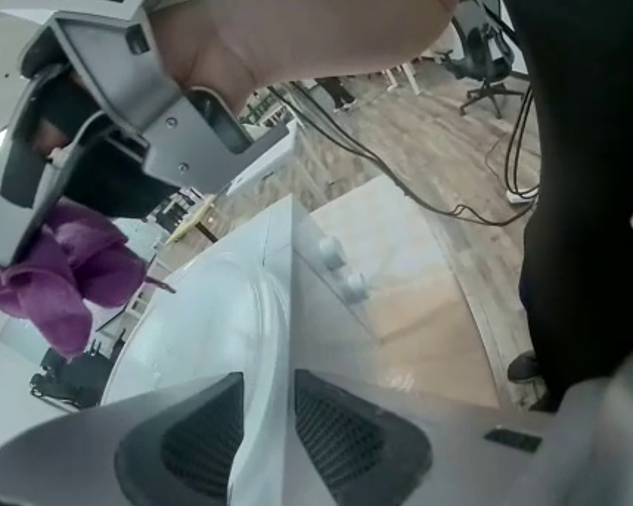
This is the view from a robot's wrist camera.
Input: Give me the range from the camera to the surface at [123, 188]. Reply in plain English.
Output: Approximately 11.7 cm.
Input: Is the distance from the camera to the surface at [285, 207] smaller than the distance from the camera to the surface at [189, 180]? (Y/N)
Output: N
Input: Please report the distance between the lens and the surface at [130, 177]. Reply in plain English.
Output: The depth is 11.7 cm.
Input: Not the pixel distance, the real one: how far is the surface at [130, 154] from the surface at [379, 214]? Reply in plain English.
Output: Approximately 52.0 cm.
